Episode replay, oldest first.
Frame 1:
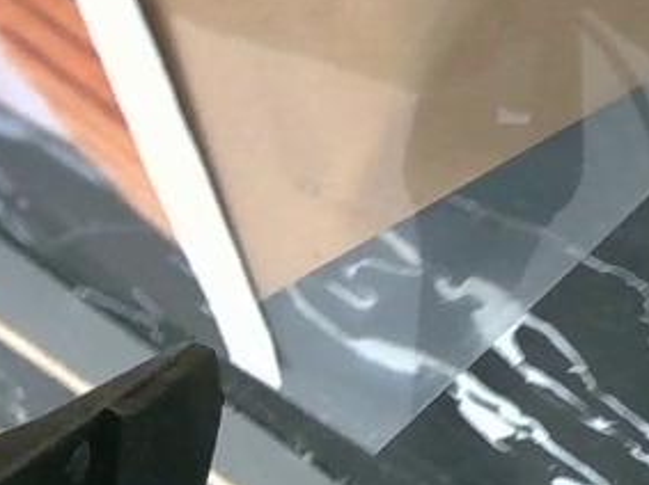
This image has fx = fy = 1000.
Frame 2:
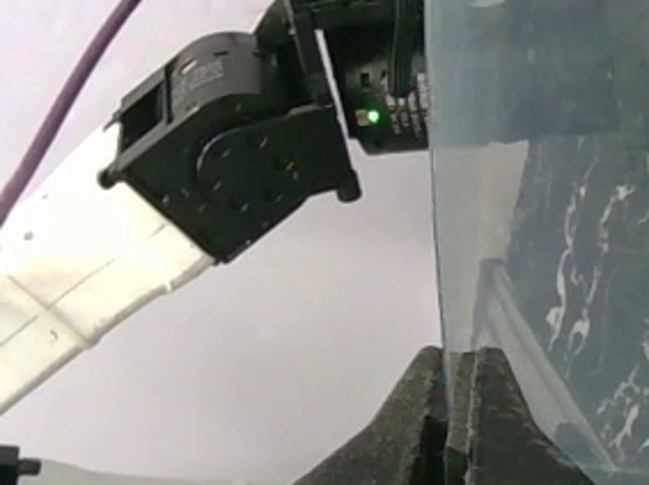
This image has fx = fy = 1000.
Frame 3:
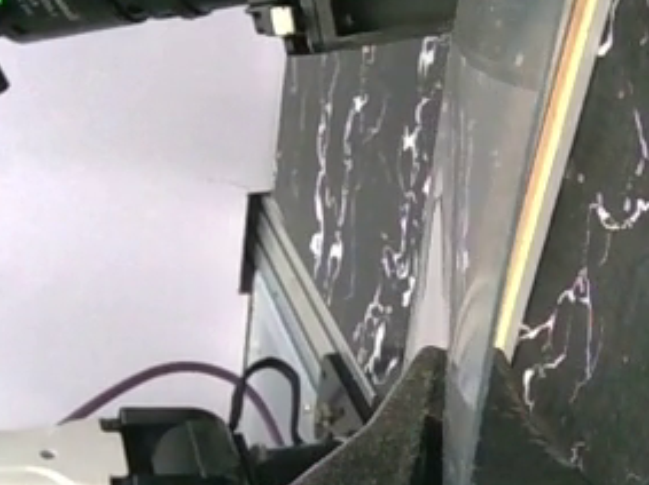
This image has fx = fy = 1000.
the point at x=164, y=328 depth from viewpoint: 87.2 centimeters.
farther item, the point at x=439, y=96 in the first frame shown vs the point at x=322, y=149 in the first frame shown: The point at x=322, y=149 in the first frame shown.
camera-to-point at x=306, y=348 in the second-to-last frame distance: 85.8 centimeters.
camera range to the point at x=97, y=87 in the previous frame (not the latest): 72.8 centimeters.
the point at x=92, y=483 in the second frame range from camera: 51.1 centimeters.
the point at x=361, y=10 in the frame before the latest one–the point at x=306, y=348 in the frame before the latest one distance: 51.9 centimeters.
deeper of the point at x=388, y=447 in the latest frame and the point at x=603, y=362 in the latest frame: The point at x=603, y=362 in the latest frame.
